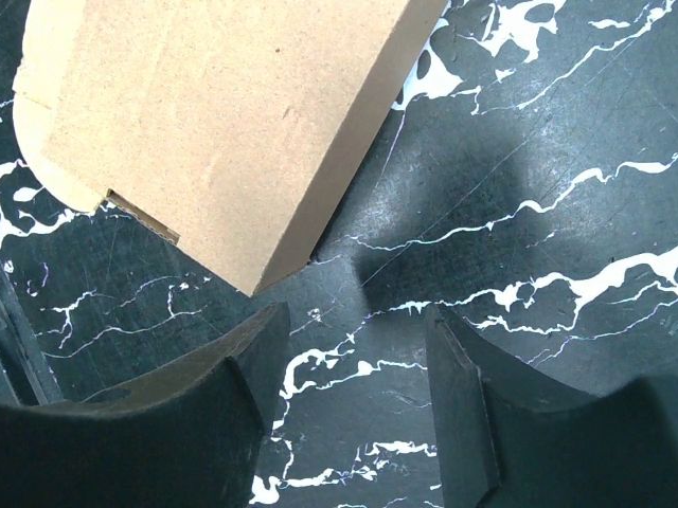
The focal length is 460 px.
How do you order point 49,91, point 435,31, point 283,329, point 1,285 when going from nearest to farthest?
point 283,329
point 435,31
point 49,91
point 1,285

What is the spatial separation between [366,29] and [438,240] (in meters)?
0.09

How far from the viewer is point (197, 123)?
14.4 cm

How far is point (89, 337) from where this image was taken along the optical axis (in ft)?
0.81

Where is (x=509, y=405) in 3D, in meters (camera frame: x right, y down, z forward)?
(0.023, 0.021, 0.060)

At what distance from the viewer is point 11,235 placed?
0.821 feet

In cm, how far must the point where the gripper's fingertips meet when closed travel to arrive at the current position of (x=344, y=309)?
5.0

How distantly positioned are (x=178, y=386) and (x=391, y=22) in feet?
0.33

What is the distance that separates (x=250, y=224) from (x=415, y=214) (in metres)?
0.07

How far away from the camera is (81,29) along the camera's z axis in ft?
0.50

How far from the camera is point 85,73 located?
0.15m

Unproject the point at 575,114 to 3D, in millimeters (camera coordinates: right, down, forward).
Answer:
(84, -49, 155)

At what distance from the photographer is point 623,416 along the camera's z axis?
1.40 inches

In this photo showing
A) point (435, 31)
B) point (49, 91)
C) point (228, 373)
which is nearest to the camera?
point (228, 373)

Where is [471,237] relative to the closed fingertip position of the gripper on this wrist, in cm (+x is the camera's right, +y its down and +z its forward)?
(4.7, -2.6, 2.6)

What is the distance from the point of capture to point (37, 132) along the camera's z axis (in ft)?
0.66

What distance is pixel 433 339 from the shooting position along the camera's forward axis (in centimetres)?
12.2

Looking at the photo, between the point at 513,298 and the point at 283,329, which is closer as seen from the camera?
the point at 283,329

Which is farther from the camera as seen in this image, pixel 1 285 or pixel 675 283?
pixel 1 285

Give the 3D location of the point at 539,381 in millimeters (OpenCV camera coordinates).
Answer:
(35, 22, 78)

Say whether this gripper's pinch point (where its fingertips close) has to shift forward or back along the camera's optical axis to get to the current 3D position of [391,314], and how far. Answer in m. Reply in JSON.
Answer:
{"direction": "forward", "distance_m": 0.044}

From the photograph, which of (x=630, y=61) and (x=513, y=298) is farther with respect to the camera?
(x=513, y=298)

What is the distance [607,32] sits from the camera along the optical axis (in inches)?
5.80

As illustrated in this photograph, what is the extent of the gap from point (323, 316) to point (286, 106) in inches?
3.89

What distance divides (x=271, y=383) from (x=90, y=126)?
10.4 centimetres

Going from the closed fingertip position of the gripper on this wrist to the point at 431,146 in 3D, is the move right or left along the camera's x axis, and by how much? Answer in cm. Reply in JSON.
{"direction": "right", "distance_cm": 3.1}

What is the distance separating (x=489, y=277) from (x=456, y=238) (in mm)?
20
